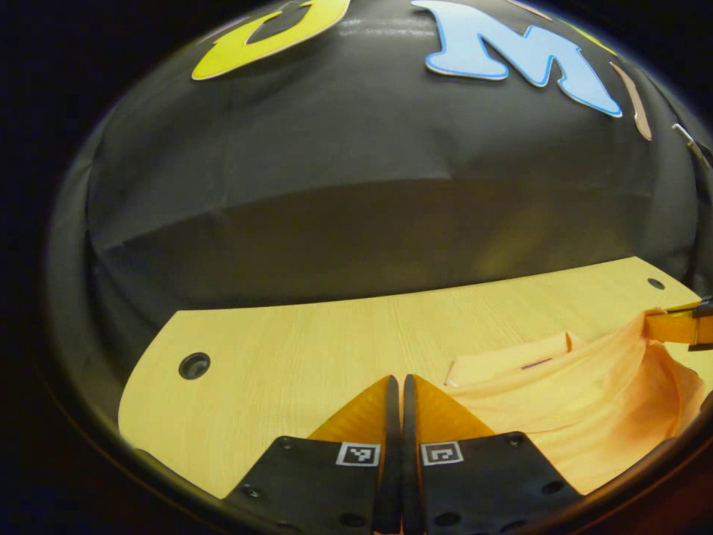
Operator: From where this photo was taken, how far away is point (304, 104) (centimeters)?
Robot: about 24.2 cm
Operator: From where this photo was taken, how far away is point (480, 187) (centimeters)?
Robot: about 27.5 cm
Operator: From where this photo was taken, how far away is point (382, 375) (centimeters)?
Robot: about 21.0 cm
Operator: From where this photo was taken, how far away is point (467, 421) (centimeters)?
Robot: about 7.7 cm
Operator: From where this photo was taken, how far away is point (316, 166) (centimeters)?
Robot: about 28.0 cm
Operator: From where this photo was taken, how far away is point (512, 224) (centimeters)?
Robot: about 29.3 cm
